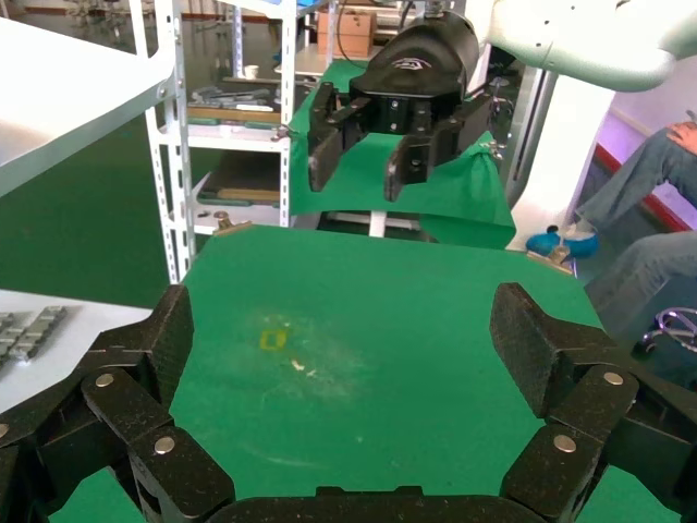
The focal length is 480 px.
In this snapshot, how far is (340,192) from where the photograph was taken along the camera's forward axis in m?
1.256

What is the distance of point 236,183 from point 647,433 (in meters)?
1.623

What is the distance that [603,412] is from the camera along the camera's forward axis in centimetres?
9.8

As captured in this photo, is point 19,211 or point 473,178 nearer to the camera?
point 473,178

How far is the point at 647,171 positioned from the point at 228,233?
1.439m

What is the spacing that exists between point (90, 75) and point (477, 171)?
96.4 centimetres

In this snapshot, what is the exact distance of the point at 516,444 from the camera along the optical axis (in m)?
0.480

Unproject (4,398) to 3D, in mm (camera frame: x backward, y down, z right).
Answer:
(-549, 171, -428)

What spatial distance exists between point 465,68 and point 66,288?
5.625ft

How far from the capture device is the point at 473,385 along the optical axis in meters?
0.539

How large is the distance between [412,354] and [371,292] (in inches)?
4.70

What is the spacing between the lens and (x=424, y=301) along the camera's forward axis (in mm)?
653

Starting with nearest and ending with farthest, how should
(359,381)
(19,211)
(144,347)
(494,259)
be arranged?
(144,347)
(359,381)
(494,259)
(19,211)

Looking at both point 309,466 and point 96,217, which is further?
point 96,217

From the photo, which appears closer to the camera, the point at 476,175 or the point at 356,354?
the point at 356,354

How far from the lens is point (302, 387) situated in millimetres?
504

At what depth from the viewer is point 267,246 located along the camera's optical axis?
72.2cm

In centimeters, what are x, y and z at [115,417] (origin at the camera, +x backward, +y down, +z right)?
(-9.1, 3.2, -4.7)

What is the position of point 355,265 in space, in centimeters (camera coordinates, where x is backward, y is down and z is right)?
(-70.7, 0.6, 0.9)

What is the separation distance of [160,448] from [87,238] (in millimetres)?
2100

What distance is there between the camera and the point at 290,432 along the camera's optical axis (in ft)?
1.496

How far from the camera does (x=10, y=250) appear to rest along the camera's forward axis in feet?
5.823

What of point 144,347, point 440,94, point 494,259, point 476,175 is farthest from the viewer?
point 476,175
